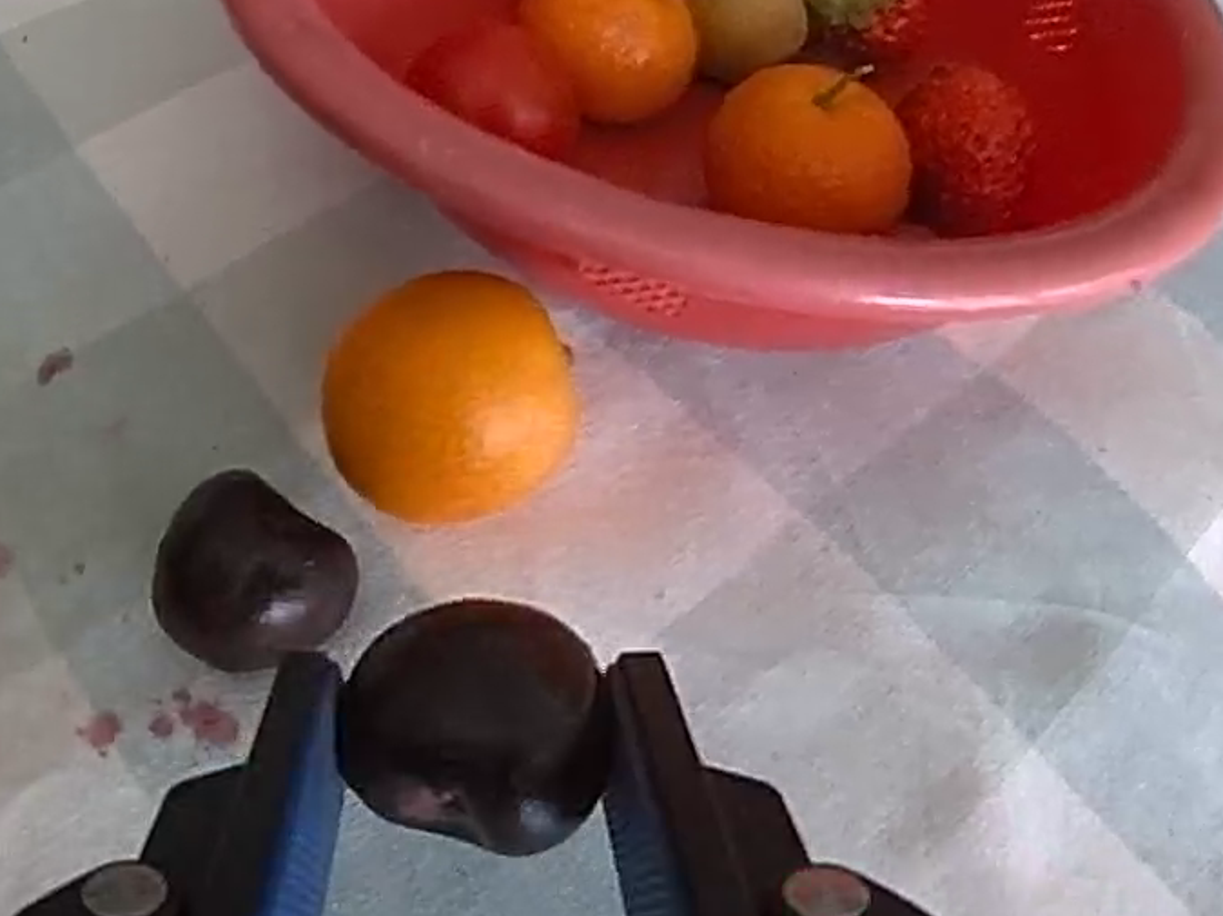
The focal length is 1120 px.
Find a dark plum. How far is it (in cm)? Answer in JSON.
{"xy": [474, 730], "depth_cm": 10.9}
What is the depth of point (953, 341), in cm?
19.6
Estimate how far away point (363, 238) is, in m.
0.214
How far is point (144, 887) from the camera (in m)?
0.078
